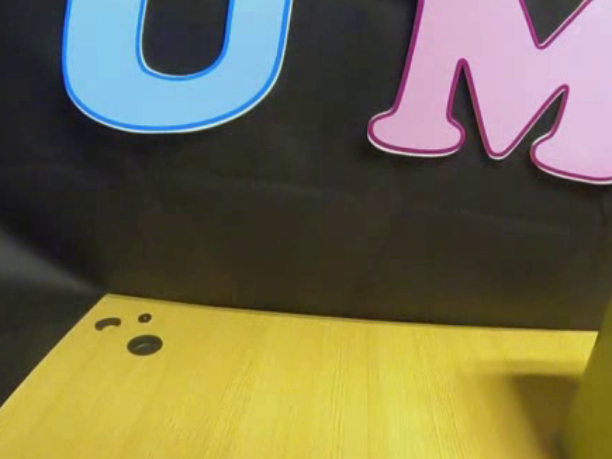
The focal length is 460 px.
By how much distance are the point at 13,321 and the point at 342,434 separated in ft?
2.003

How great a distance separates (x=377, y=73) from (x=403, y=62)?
33 mm

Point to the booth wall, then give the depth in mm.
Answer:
(334, 214), 586 mm

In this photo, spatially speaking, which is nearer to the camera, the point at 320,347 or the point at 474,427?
the point at 474,427

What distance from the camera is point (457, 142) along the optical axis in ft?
1.679

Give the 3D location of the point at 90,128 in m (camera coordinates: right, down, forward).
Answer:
(-0.290, -0.157, 0.542)

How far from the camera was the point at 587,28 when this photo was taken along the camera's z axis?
1.384ft

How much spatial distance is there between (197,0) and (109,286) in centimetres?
50.6

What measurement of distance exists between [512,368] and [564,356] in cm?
11.6

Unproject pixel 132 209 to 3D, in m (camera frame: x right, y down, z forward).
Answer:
(-0.248, -0.038, 0.613)

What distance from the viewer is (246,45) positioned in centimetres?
47.3

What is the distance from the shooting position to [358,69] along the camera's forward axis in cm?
48.9

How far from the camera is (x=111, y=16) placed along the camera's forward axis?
1.483 ft

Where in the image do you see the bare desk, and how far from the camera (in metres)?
[334,397], 0.529 metres

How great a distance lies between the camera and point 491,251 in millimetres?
586

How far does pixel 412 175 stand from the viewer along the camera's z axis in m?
0.545

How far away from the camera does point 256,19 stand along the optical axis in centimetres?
45.7

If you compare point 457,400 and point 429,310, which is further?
point 429,310
